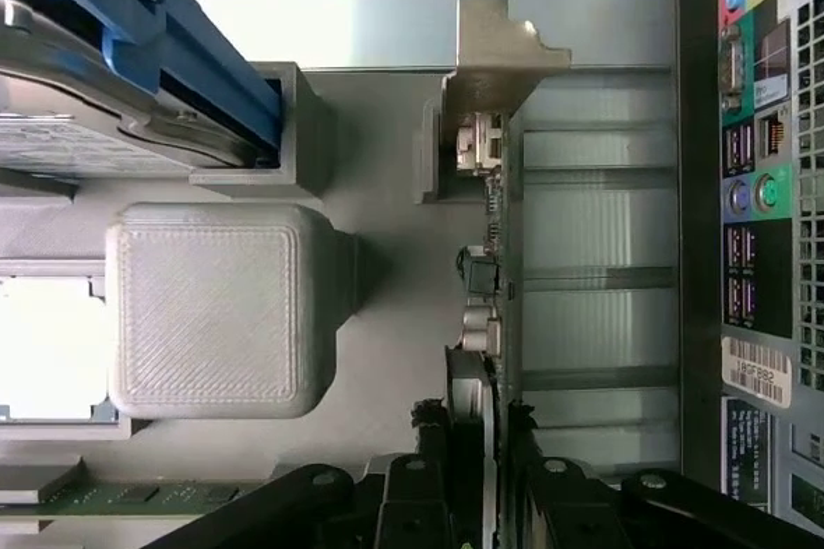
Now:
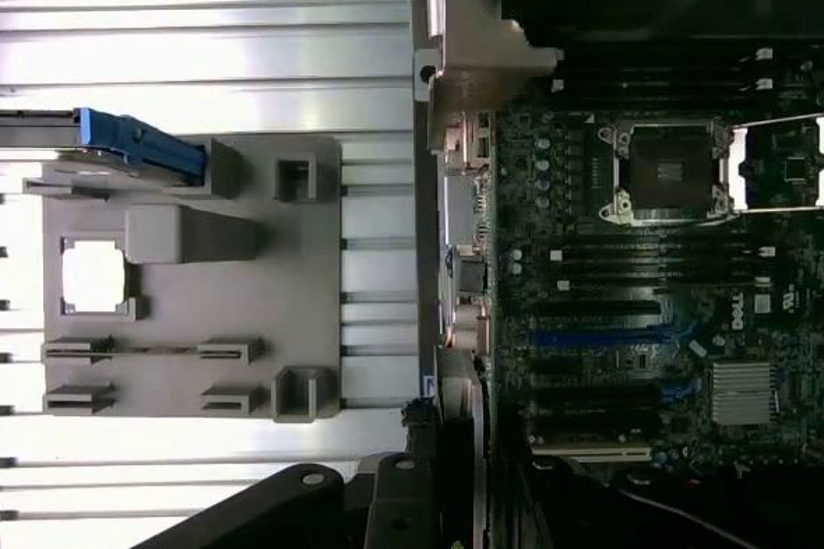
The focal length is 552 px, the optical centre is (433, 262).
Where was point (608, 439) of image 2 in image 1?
out of view
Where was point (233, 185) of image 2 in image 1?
[323, 168]
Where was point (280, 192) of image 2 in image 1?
[436, 184]
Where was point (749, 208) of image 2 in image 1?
out of view
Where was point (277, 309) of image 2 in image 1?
[405, 406]
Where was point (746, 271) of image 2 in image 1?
out of view
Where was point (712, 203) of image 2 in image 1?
out of view
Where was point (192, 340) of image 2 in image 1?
[241, 466]
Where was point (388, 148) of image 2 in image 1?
[613, 101]
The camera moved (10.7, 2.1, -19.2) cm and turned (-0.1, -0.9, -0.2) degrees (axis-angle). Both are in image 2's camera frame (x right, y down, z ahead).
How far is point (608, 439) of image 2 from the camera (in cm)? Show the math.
Same point in image 1: out of view, so can't triangulate
Depth by eye ≈ 39.3 cm
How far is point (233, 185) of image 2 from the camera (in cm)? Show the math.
Same point in image 1: (323, 168)
Lens distortion: small
Corrected for the turn = (323, 168) rotated by (0.1, 0.9, 0.2) degrees = (332, 167)
Shift in x = 332 - 233 = 99 px
Pixels from centre = 332 - 433 = -101 px
Depth = (focal length · move right - pixels from centre · move ahead) / shift = (552 · 10.7 - (-101) · (-19.2)) / 99 = (5906.4 - 1939.2) / 99 = 3967.2 / 99 = 40.1 cm
